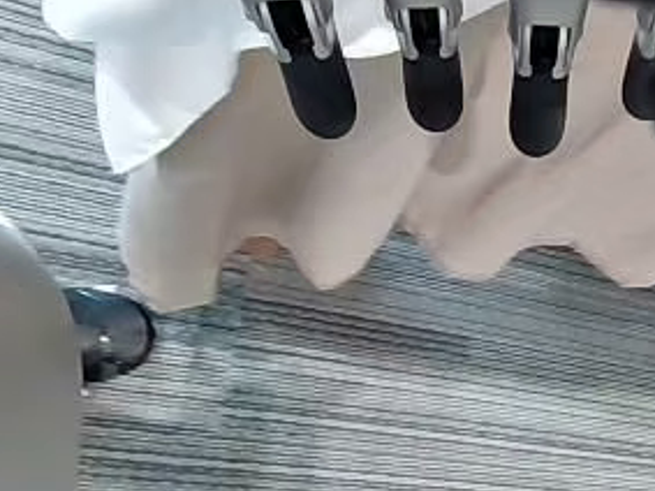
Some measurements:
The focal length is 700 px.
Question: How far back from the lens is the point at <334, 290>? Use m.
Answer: ~0.631 m

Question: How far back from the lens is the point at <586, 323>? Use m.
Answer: ~0.673 m

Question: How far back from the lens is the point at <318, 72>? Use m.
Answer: ~0.163 m

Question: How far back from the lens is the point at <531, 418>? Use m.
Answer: ~0.653 m

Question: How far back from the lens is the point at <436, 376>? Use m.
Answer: ~0.642 m

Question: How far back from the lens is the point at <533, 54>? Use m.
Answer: ~0.157 m

